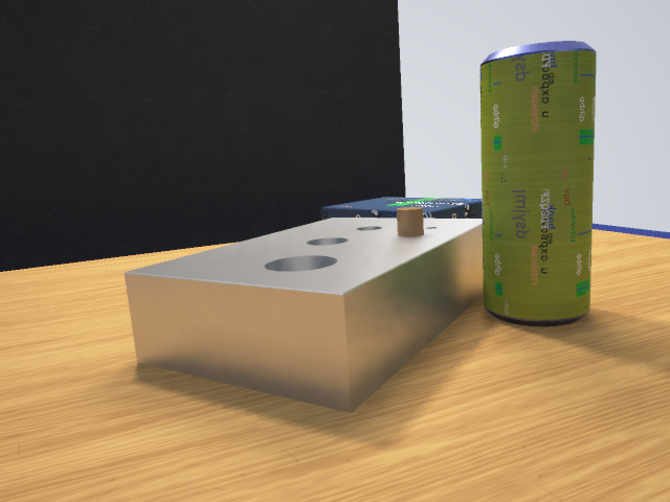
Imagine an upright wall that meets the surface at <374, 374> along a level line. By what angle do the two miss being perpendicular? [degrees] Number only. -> 90
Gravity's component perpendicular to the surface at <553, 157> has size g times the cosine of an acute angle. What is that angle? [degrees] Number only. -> 90
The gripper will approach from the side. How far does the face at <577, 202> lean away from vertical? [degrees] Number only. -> 0
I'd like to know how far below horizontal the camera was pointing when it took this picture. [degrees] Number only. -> 11
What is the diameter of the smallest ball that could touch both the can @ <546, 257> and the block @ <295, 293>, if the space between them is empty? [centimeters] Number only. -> 0.9
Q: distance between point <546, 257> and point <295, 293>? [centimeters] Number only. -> 13.0
